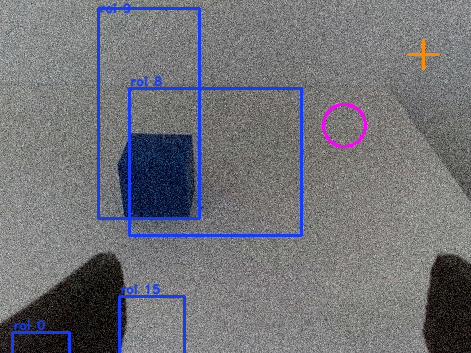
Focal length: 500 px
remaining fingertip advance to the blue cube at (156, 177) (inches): 10.0
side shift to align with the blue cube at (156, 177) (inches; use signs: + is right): -3.2
